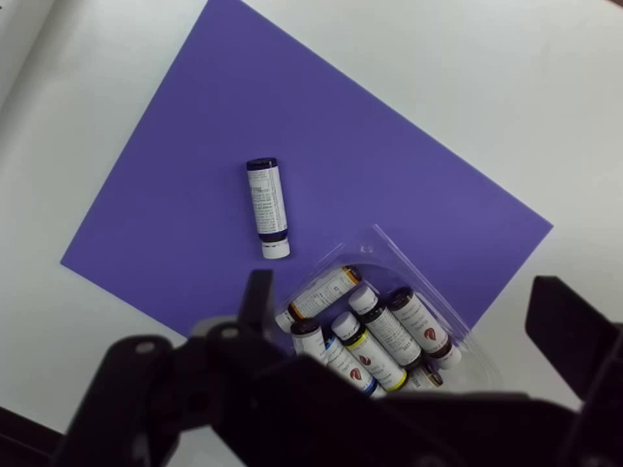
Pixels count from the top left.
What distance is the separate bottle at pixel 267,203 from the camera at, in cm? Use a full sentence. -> The estimated depth of the separate bottle at pixel 267,203 from the camera is 36.7 cm.
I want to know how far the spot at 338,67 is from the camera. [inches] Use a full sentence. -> The estimated depth of the spot at 338,67 from the camera is 14.4 in.
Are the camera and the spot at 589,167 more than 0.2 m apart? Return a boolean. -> True
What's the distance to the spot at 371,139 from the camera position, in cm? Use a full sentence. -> Measured from the camera, the spot at 371,139 is 37.7 cm away.
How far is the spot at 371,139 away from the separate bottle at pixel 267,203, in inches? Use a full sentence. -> The distance separating the spot at 371,139 and the separate bottle at pixel 267,203 is roughly 3.8 in.
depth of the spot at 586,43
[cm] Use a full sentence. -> Along the camera's viewing axis, the spot at 586,43 is 36.0 cm out.
